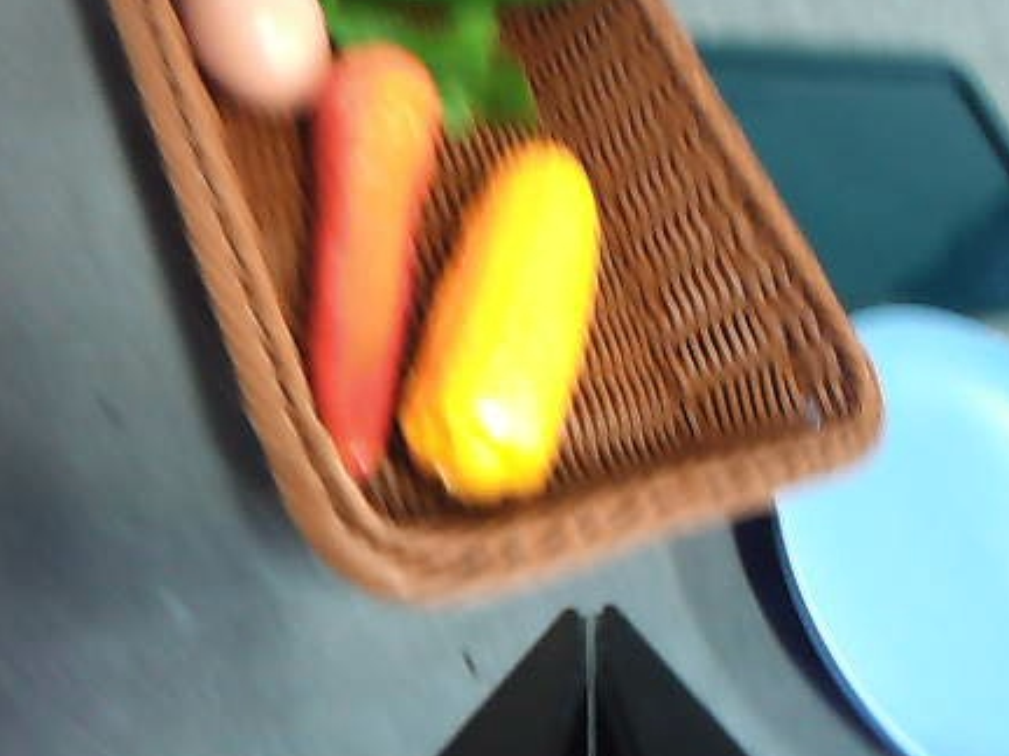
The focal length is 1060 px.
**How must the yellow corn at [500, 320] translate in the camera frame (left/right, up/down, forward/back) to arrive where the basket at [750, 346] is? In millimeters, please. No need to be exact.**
81mm to the right, 5mm down, 65mm forward

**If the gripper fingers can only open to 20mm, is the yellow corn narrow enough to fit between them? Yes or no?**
No

